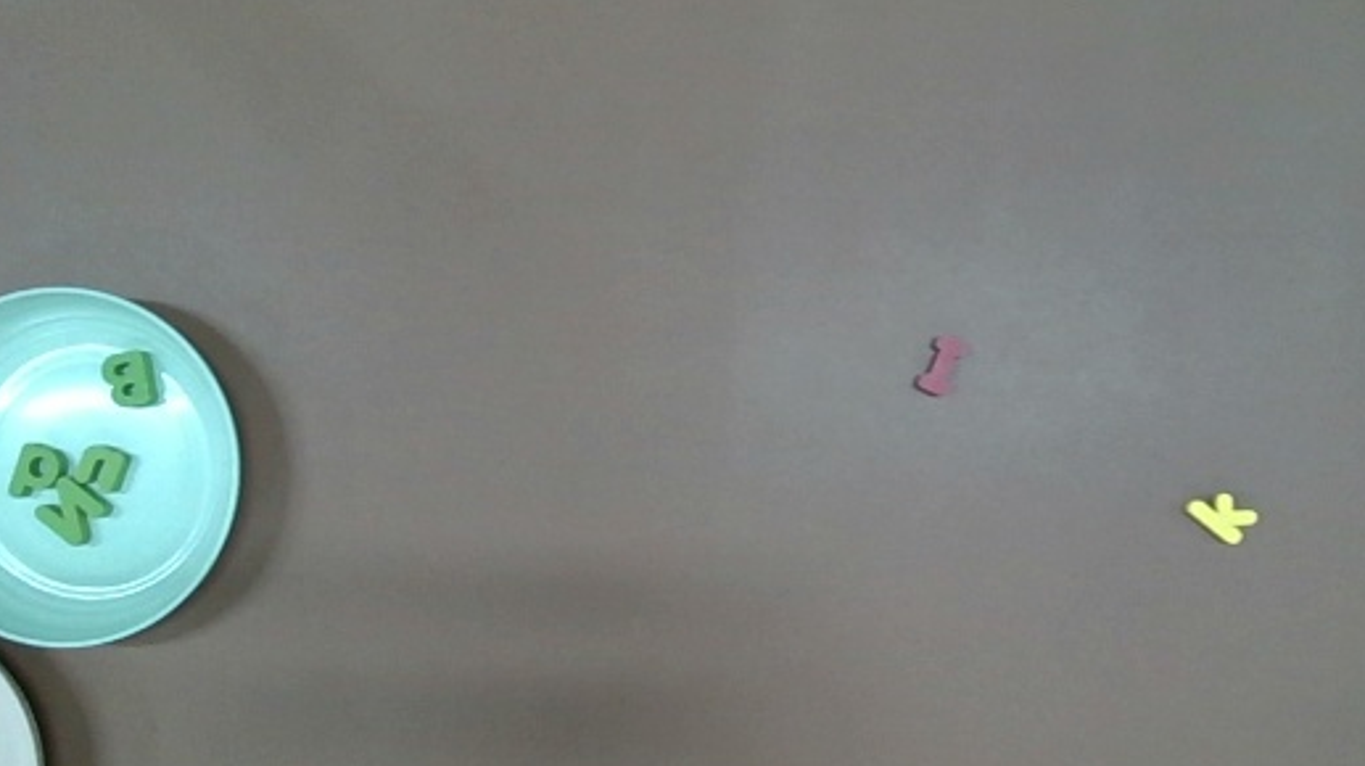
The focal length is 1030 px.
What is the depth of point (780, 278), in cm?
57.0
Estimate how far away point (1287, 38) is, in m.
0.560
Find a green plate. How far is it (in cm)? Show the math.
Pixel: (35, 368)
Endpoints: (71, 289), (71, 645)
Apparent span = 645 - 289 = 356 px
True span ≈ 19.7 cm
Depth = focal length · true span / apparent span = 1030 · 19.7 / 356 = 57.0 cm
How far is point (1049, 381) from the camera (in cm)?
56.8
